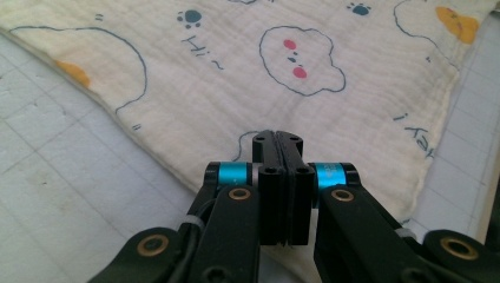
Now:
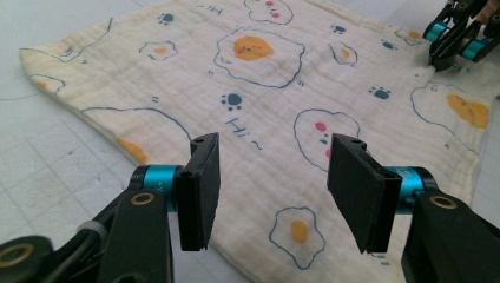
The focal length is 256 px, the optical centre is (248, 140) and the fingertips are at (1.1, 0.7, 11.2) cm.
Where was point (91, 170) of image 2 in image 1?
[25, 95]
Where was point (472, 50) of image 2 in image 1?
out of view
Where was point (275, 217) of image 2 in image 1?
[238, 142]
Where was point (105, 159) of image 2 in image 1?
[42, 84]
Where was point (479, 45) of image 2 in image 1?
out of view
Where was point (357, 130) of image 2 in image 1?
[331, 48]
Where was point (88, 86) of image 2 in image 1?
[17, 3]
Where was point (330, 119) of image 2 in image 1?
[301, 37]
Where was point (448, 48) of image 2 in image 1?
out of view
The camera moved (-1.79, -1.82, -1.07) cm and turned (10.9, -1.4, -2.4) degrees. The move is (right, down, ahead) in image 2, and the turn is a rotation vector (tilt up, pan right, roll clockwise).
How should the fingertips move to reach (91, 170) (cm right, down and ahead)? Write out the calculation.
Same point in image 1: (25, 95)
Lens distortion: small
With the camera's turn undone = (25, 95) rotated by (-10.9, 1.4, 2.4) degrees = (41, 136)
Disparity in x = 41 - 91 = -50 px
Pixels from centre = 41 - 248 = -207 px
Depth = (focal length × move right - pixels from centre × move ahead) / disparity = (256 × (-1.79) - (-207) × (-1.07)) / (-50) = (-458.24 - 221.49) / (-50) = -679.73 / (-50) = 13.6 cm
Right of the camera = (x - centre x) × depth / focal length = (91 - 248) × 13.6 / 256 = -8.3 cm
Down from the camera = (y - centre y) × depth / focal length = (170 - 140) × 13.6 / 256 = 1.6 cm
Offset = (right, down, depth) - fingertips = (-8.3, 1.6, 13.6) - (1.1, 0.7, 11.2) = (-9.4, 0.9, 2.4) cm
Between the fingers? no
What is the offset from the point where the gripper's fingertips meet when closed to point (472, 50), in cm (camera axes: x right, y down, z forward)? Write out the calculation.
Same point in image 1: out of view, so can't triangulate
Estimated depth ≈ 21.1 cm
Right of the camera ≈ 18.6 cm
Down from the camera ≈ -7.5 cm
Offset = (right, down, depth) - fingertips = (18.6, -7.5, 21.1) - (1.1, 0.7, 11.2) = (17.5, -8.2, 9.9) cm
Between the fingers? no
